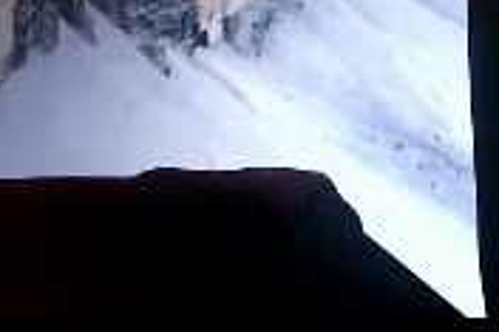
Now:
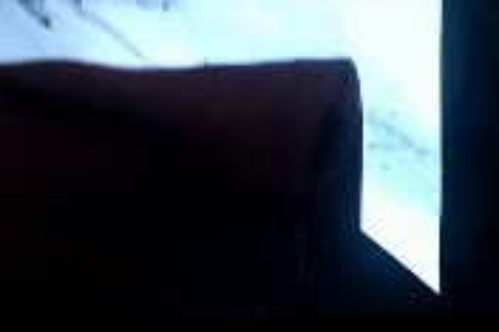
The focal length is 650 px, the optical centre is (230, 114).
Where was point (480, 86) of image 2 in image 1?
[480, 107]
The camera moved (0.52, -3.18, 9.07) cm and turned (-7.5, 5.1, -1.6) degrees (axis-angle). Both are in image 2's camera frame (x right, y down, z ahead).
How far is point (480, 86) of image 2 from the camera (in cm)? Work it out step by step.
In image 1: (480, 107)
Lens distortion: small
With the camera's turn undone = (480, 107) rotated by (7.5, -5.1, 1.6) degrees = (419, 29)
Shift in x = 419 - 480 = -61 px
Pixels from centre = 419 - 230 = 189 px
Depth = (focal length × move right - pixels from centre × move ahead) / shift = (650 × 0.52 - 189 × 9.07) / (-61) = (338 - 1714.23) / (-61) = -1376.23 / (-61) = 22.6 cm
